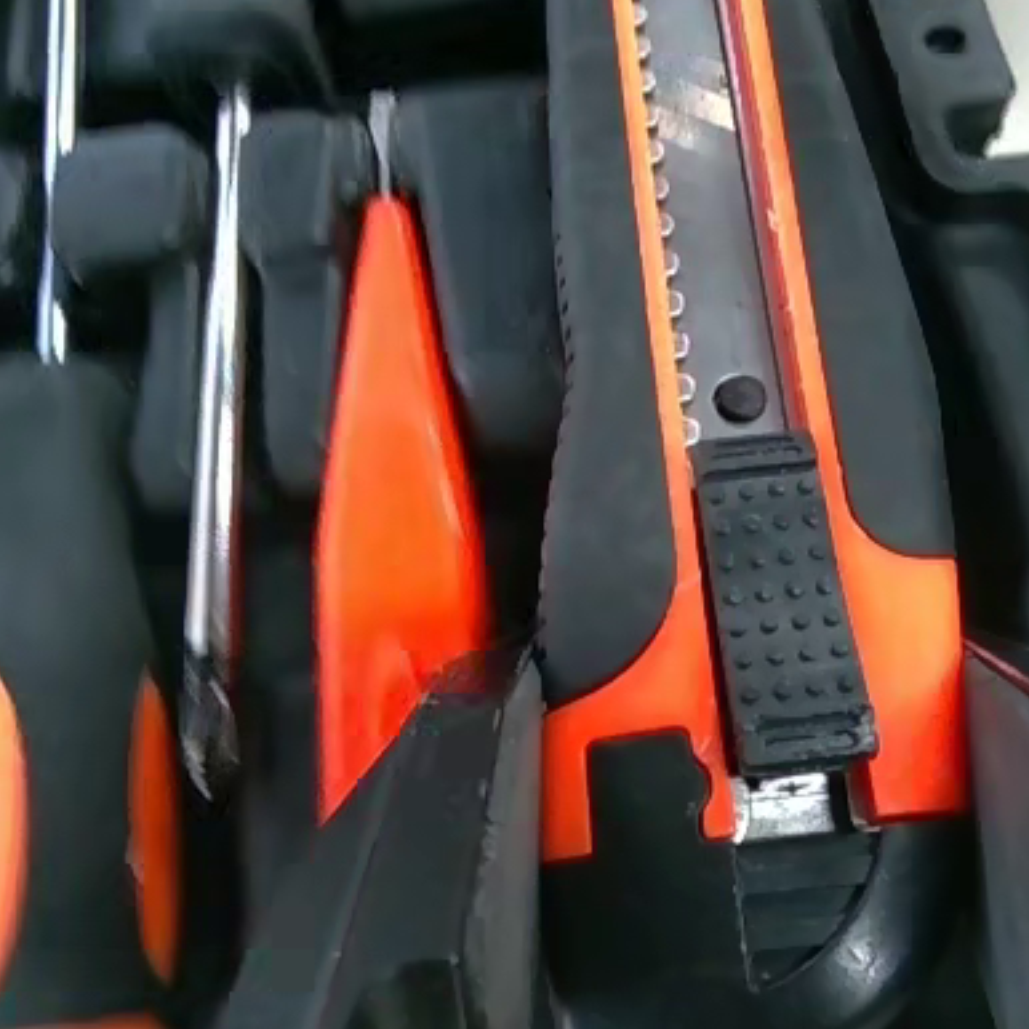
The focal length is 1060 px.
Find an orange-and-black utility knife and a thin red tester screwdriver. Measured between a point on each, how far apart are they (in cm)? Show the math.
Orange-and-black utility knife: at (721, 505), depth ≈ 8.8 cm
Thin red tester screwdriver: at (393, 531), depth ≈ 10.3 cm
Difference in the image plane ≈ 3.1 cm
Depth difference = 10.3 - 8.8 = 1.5 cm
Straight-line distance = √(difference in the image plane² + depth difference²) = √(3.1² + 1.5²) = 3.4 cm
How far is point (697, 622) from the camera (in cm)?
8.6
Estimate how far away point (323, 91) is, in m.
0.131
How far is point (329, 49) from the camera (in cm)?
13.3
